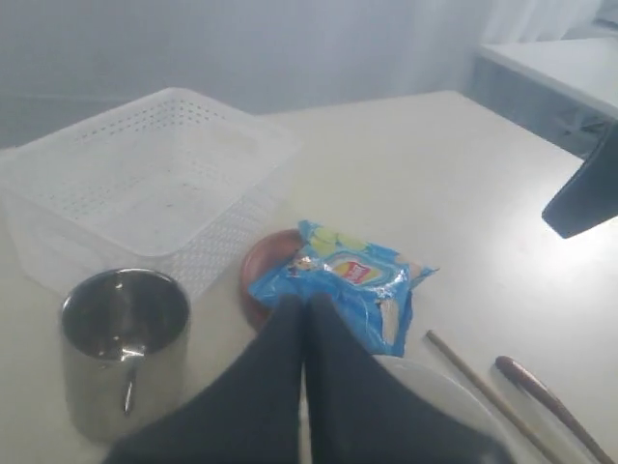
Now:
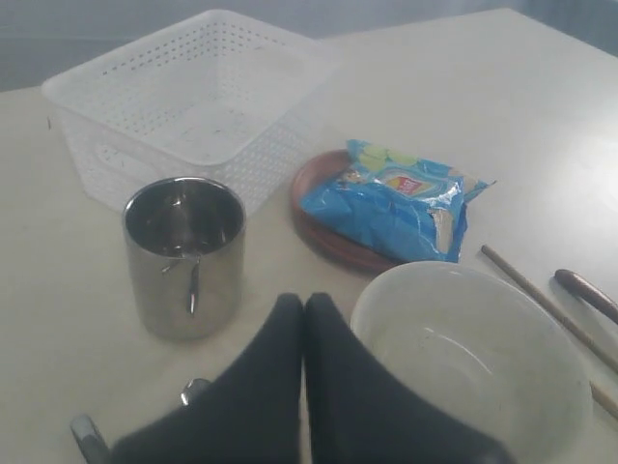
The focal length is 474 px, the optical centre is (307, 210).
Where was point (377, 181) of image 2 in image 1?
[326, 267]
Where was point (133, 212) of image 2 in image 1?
[70, 309]
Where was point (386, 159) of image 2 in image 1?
[336, 243]
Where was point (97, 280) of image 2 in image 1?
[27, 372]
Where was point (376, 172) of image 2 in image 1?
[326, 257]
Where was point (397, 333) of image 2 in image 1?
hidden
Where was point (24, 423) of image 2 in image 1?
out of view
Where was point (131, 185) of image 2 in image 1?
[72, 268]
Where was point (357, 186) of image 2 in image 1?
[307, 273]
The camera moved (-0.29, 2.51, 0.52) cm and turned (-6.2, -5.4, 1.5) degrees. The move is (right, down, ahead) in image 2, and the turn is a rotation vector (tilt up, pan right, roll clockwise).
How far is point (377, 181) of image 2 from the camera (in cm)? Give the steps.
In image 1: (326, 267)
Lens distortion: small
Without the rotation = (326, 267) rotated by (6.2, 5.4, -1.5) degrees = (372, 215)
Disparity in y = 215 - 181 = 34 px
Pixels from centre = 215 - 210 = 5 px
Depth = (focal length · move down - pixels from centre · move ahead) / disparity = (474 · 2.51 - 5 · 0.52) / 34 = (1189.74 - 2.6) / 34 = 1187.14 / 34 = 34.9 cm
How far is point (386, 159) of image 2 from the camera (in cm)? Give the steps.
In image 1: (336, 243)
Lens distortion: small
Without the rotation = (336, 243) rotated by (6.2, 5.4, -1.5) degrees = (381, 190)
Disparity in y = 190 - 159 = 31 px
Pixels from centre = 190 - 210 = -20 px
Depth = (focal length · move down - pixels from centre · move ahead) / disparity = (474 · 2.51 - (-20) · 0.52) / 31 = (1189.74 - (-10.4)) / 31 = 1200.14 / 31 = 38.7 cm
